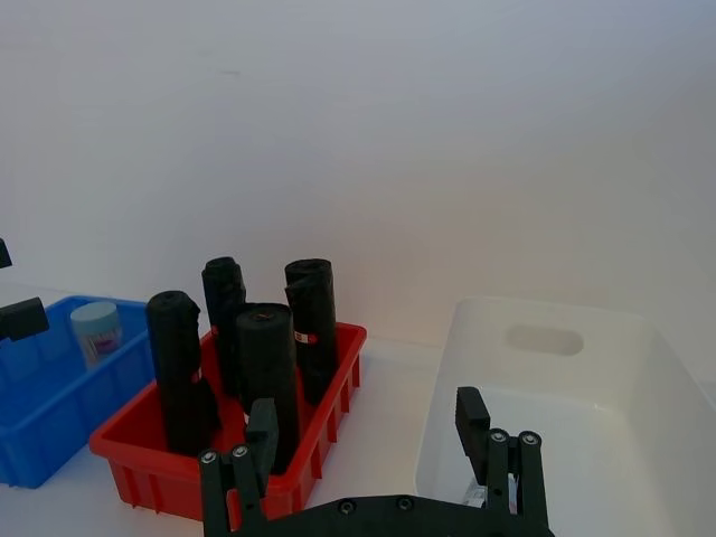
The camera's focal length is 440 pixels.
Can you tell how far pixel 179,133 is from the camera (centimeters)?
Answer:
Approximately 59.5 centimeters.
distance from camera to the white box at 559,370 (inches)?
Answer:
It's roughly 18.7 inches from the lens.
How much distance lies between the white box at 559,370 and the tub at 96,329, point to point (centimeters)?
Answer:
That's roughly 52.8 centimeters.
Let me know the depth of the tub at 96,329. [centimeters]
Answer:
Roughly 51.3 centimeters.
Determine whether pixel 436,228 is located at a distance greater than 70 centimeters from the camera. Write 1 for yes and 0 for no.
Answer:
0
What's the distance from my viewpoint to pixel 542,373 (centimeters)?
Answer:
Maybe 48.1 centimeters.
